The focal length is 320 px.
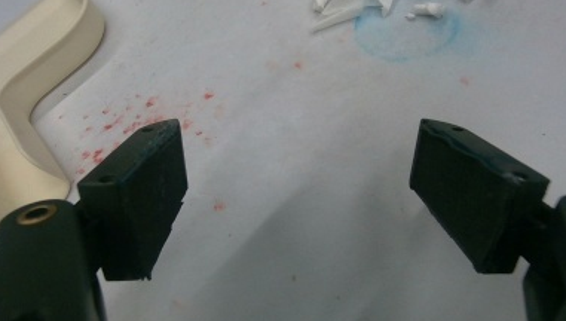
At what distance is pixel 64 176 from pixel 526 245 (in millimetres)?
176

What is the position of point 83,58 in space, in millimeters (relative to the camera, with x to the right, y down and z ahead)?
(-118, -60, 190)

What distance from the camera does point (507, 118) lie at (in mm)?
118

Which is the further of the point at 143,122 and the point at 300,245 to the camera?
the point at 143,122

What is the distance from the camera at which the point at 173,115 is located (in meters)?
0.16

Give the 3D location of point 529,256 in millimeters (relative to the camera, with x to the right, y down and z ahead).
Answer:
(52, 20, 67)

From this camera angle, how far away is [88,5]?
187 millimetres

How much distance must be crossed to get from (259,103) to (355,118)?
4.4cm

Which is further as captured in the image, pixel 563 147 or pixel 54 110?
pixel 54 110

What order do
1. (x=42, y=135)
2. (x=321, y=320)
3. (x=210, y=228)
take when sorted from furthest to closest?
(x=42, y=135) > (x=210, y=228) > (x=321, y=320)

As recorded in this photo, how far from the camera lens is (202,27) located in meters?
0.18

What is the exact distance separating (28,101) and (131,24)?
2.90 inches

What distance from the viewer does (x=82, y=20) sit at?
0.599 feet

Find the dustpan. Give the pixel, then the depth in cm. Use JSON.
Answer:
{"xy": [20, 107], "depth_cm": 17.3}

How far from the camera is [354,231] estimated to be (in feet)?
0.37

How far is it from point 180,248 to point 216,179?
0.101ft

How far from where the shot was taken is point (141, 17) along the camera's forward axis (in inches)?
7.92

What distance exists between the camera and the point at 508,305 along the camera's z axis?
9.3cm
